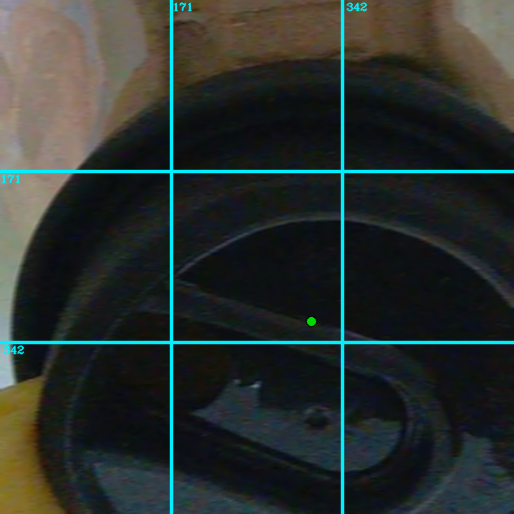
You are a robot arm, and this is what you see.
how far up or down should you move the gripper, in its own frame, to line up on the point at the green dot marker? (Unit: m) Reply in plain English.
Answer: 0.024 m up.
